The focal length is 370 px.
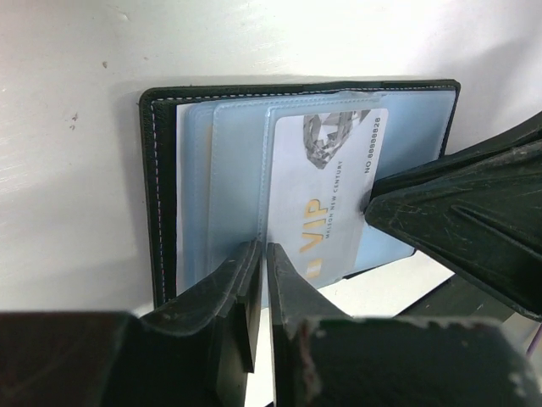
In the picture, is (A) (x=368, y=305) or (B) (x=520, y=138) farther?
(A) (x=368, y=305)

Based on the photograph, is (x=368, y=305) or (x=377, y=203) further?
(x=368, y=305)

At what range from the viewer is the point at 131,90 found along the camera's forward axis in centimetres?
11.0

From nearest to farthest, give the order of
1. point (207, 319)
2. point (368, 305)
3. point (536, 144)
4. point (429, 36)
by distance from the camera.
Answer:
1. point (207, 319)
2. point (536, 144)
3. point (429, 36)
4. point (368, 305)

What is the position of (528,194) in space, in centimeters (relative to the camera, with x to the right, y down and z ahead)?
(9.8, -0.3, 13.7)

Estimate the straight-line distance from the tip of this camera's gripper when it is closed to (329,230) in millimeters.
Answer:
36

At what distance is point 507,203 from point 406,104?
0.059 metres

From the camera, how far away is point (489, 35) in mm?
186

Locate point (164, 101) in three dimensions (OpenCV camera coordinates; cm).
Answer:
(-3.3, -3.1, 11.3)

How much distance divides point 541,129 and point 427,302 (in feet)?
0.559

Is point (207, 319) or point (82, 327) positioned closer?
point (82, 327)

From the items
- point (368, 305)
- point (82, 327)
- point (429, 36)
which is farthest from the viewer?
point (368, 305)

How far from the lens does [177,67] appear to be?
114mm

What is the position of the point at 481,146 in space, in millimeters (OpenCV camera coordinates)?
(95, -26, 164)

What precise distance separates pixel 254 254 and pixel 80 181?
0.060 metres

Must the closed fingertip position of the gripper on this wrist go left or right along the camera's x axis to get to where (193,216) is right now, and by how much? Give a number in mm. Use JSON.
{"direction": "left", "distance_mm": 24}

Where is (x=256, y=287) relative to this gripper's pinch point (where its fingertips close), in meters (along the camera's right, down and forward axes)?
(-0.001, 0.011, -0.022)

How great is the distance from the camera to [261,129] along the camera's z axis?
0.129 m

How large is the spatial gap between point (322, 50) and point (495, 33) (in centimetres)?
11.3

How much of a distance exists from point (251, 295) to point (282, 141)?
56mm

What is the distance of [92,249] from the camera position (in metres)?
0.124

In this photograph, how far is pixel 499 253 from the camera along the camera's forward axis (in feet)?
0.492

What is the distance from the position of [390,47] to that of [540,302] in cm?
12.1

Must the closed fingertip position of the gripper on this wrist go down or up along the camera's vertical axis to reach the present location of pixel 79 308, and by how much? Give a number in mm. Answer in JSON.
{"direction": "down", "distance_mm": 19}

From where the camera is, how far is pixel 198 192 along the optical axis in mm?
128

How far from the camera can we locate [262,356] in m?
0.201

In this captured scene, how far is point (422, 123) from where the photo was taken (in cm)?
17.6
